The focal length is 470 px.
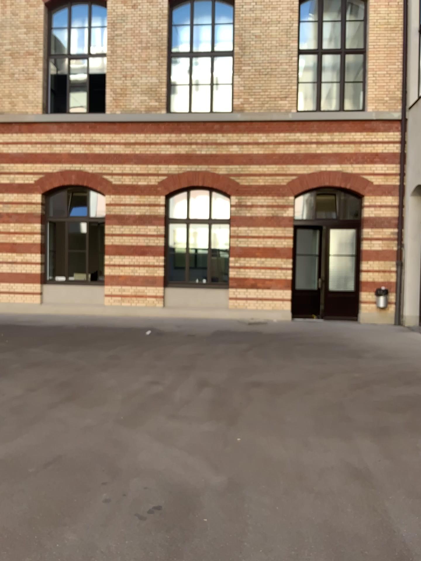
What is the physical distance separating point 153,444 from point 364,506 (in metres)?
1.64

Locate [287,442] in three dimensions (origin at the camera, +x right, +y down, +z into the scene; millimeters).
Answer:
(602, 1300, 3734)

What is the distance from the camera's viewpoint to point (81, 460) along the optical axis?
3.39 meters

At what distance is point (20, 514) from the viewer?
103 inches

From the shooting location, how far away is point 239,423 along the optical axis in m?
4.20

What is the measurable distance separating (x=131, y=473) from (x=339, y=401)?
2478mm

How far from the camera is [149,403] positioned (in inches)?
188

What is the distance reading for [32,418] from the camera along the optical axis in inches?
171

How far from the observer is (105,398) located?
193 inches

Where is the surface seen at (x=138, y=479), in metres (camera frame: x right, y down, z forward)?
(-0.48, 1.31, 3.07)

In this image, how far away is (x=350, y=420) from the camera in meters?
4.25

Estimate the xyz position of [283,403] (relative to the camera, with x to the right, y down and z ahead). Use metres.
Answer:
(0.72, 1.26, 4.76)

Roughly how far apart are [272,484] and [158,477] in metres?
0.74

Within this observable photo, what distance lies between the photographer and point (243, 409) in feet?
15.0

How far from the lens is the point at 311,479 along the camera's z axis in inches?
121
